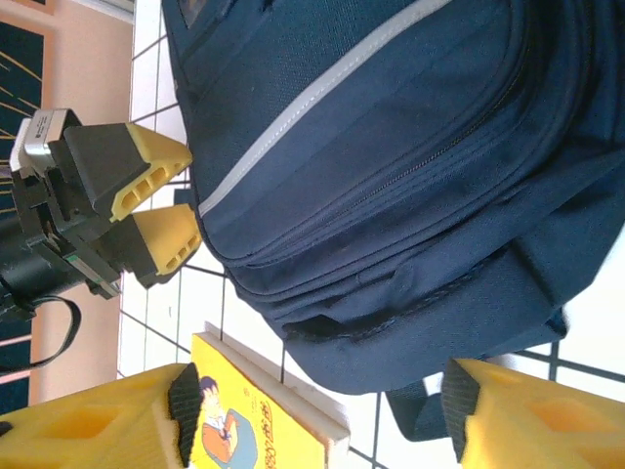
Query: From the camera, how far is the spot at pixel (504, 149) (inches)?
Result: 6 in.
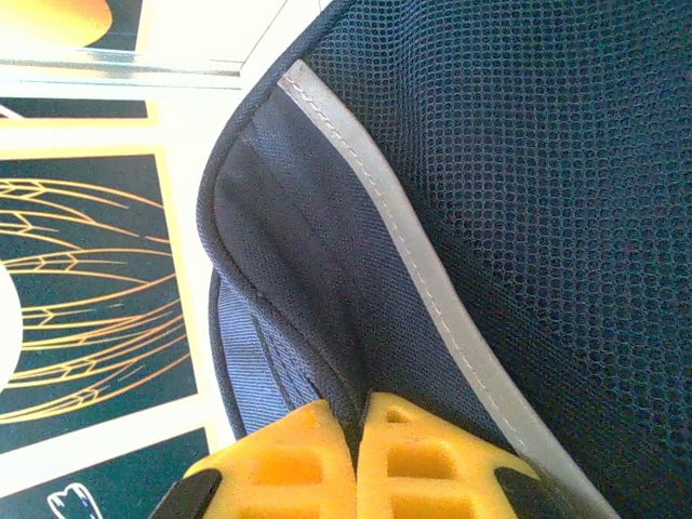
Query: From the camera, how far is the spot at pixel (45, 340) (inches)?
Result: 18 in.
